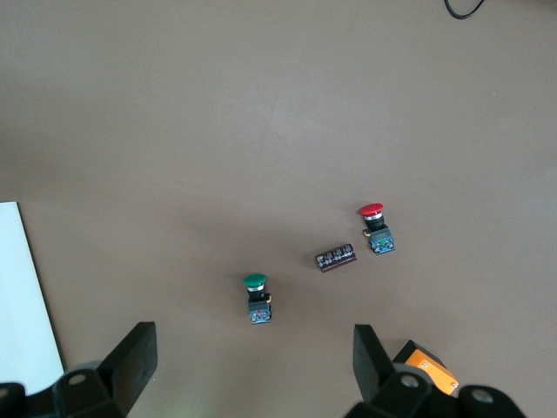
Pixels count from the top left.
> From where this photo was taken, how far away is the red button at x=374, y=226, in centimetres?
About 54.4 centimetres.
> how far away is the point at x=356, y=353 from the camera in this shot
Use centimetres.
About 14.0 centimetres.
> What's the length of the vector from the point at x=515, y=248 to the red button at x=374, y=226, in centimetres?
About 24.9 centimetres.
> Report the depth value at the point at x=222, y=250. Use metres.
About 0.579 metres.
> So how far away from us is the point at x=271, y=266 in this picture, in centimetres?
About 58.0 centimetres.
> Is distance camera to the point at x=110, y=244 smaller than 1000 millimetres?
Yes.
